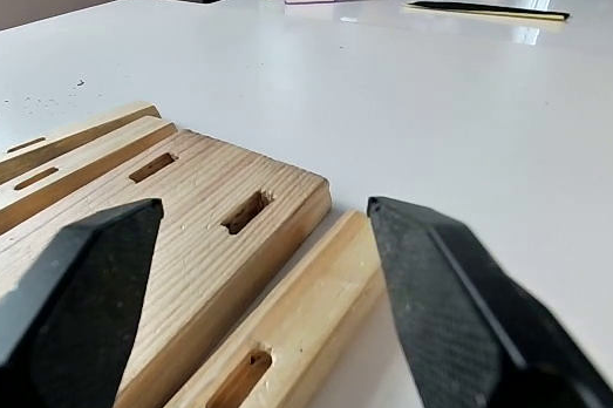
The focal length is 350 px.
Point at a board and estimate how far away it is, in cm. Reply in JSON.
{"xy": [324, 289], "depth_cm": 15.7}
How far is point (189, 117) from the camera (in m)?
0.348
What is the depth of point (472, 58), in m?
0.395
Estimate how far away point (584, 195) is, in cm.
21.7
